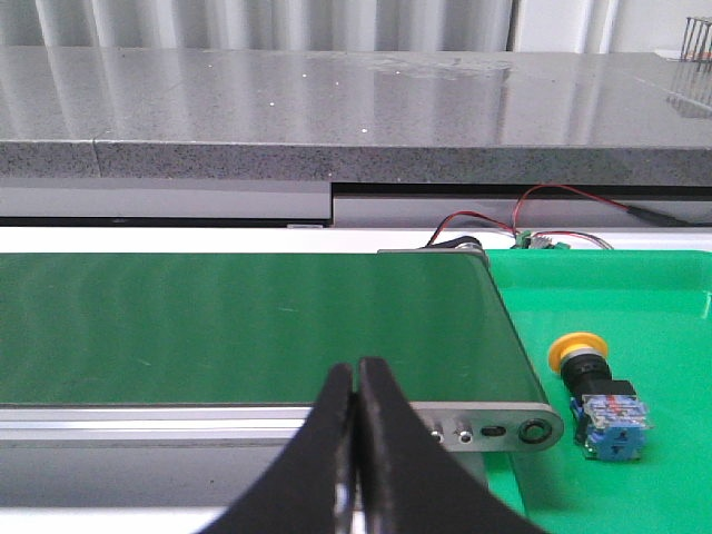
forward reach from the jaw tips to the green tray at (656,312):
31 cm
fingertips → the button at (599,389):
25 cm
